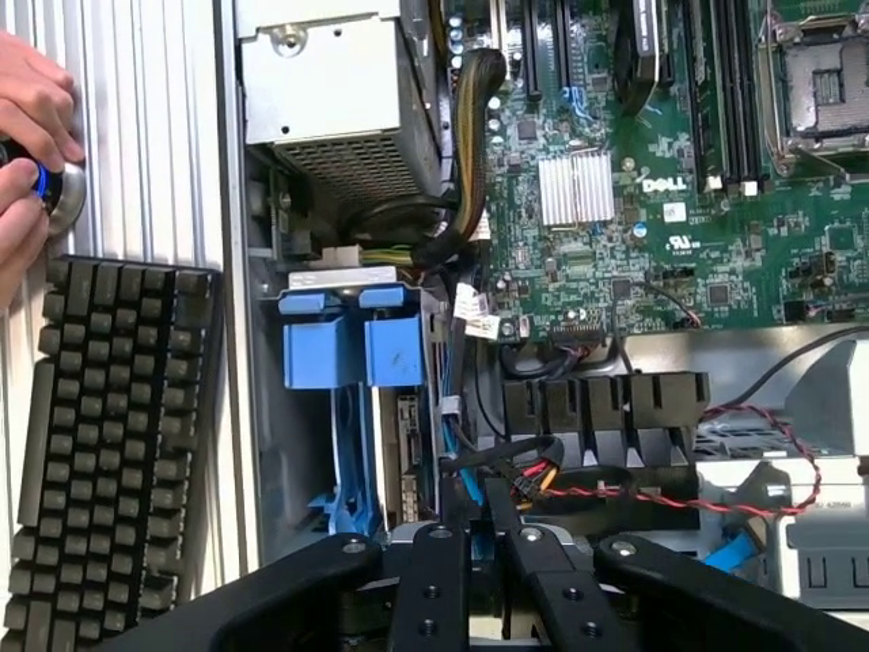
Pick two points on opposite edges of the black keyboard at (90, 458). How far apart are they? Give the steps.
Actual size: about 12.4 cm
Edges: (25, 450), (202, 472)
Apparent size = sqrt((202 - 25)^2 + (472 - 450)^2) = 178 px
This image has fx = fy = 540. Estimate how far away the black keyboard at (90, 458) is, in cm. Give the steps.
Depth = focal length * actual size / apparent size = 540 * 12.4 / 178 = 37.6 cm
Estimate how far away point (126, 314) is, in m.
0.362
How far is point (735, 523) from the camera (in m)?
0.219
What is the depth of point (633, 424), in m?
0.262
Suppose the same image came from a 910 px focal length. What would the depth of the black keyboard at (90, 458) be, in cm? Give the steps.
Depth = focal length * actual size / apparent size = 910 * 12.4 / 178 = 63.4 cm
